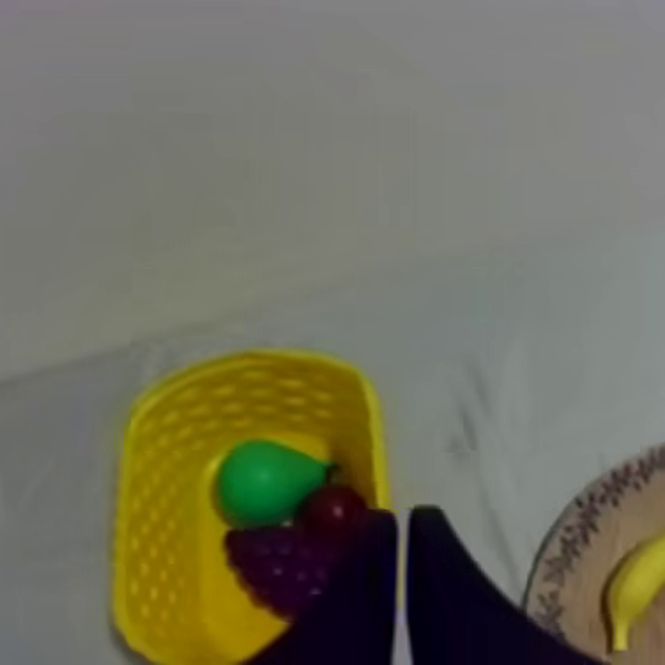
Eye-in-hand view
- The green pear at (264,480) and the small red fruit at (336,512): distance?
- 6.0 cm
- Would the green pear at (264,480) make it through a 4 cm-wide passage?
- No
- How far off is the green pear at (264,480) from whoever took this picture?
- 50.3 cm
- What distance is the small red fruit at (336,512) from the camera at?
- 49.2 cm
